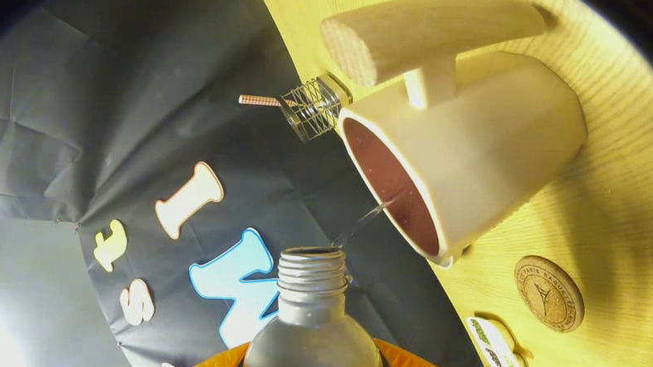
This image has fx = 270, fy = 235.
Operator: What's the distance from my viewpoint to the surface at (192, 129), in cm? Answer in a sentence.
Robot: The surface at (192, 129) has a depth from the camera of 86.9 centimeters.
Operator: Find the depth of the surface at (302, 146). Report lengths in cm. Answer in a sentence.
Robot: The z-distance from the camera to the surface at (302, 146) is 78.5 centimeters.
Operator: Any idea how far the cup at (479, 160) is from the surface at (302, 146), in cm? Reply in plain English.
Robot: Straight-line distance, the cup at (479, 160) to the surface at (302, 146): 71.9 centimeters.
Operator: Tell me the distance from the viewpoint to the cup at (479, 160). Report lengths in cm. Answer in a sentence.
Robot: The distance from the camera to the cup at (479, 160) is 8.5 centimeters.
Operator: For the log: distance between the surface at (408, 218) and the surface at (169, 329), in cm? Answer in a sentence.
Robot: Going straight from the surface at (408, 218) to the surface at (169, 329) covers 98.8 centimeters.
